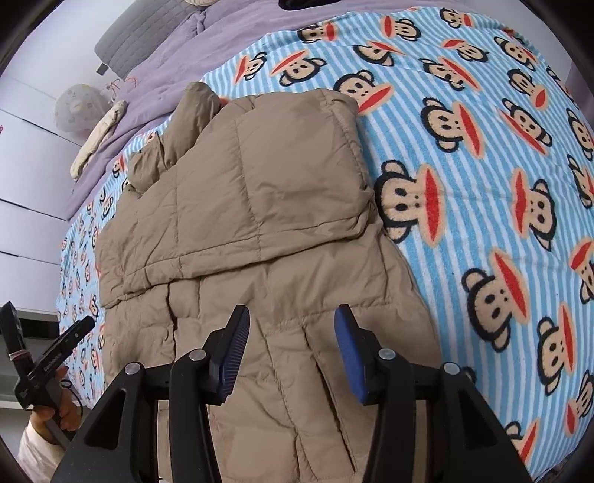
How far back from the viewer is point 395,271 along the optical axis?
0.520 ft

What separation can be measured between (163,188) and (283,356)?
24.8cm

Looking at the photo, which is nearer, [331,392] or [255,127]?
[331,392]

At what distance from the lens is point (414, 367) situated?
6.9 cm

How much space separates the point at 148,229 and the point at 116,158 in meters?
0.541

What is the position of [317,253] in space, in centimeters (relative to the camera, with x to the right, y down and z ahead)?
(2.0, 0.0, 17.1)

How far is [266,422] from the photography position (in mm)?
155

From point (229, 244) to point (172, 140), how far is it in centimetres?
20.2

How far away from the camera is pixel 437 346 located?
132 millimetres

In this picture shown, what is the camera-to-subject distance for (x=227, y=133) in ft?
0.731

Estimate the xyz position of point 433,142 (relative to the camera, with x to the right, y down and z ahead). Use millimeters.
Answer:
(142, -111, 175)

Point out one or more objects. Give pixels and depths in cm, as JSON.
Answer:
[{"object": "jacket", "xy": [259, 185], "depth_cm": 18.8}]

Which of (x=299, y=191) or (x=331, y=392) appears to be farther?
(x=299, y=191)

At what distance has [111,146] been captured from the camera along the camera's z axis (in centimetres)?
53.7

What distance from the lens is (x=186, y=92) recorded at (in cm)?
24.1

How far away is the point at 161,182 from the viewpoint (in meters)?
0.264

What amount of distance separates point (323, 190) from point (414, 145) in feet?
0.368

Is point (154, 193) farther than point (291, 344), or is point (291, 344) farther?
point (154, 193)
